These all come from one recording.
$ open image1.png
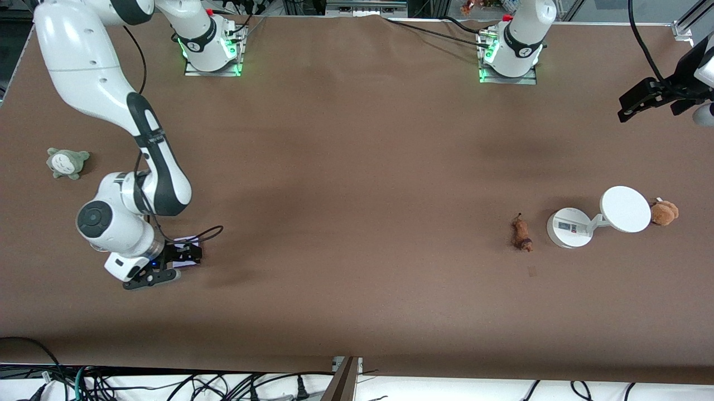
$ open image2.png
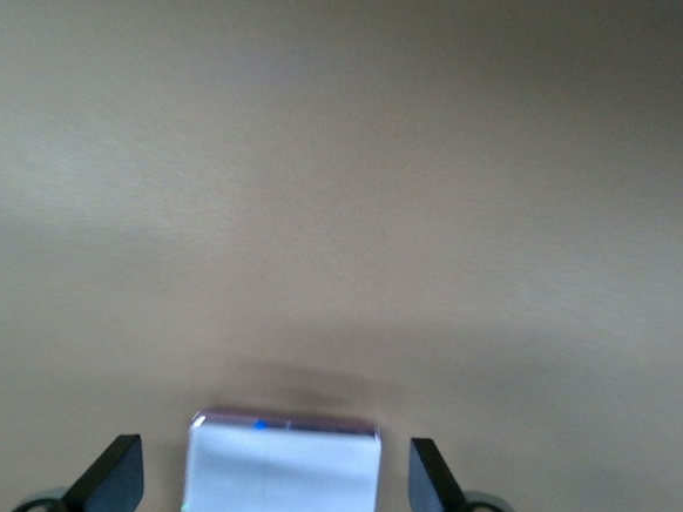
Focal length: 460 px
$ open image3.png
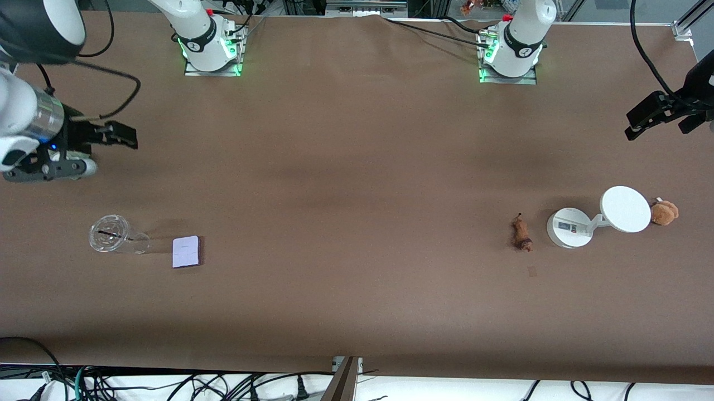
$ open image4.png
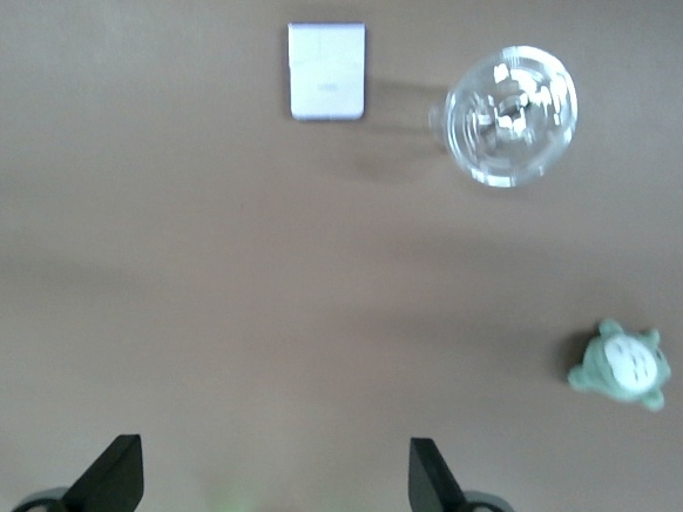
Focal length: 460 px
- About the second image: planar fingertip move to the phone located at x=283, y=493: 0.000 m to the right / 0.023 m down
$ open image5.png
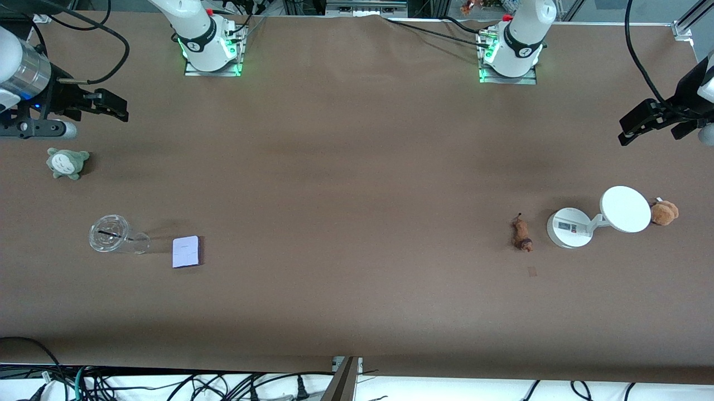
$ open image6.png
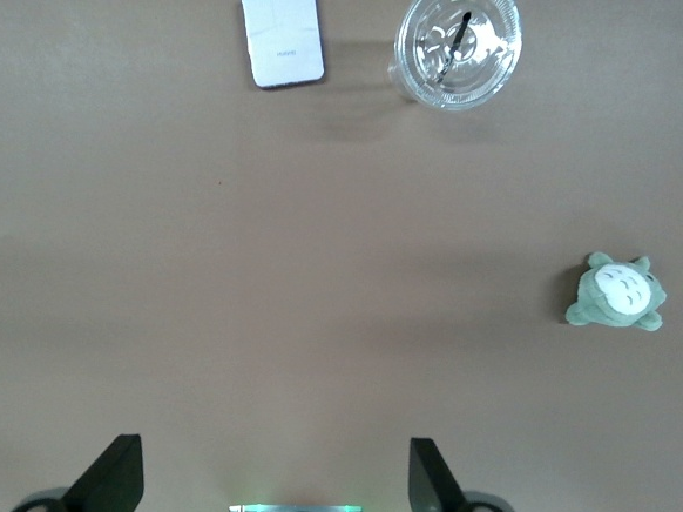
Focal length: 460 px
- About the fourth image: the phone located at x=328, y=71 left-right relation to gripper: Right
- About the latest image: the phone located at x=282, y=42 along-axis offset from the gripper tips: 0.342 m
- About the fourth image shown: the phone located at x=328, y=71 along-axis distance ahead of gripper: 0.319 m
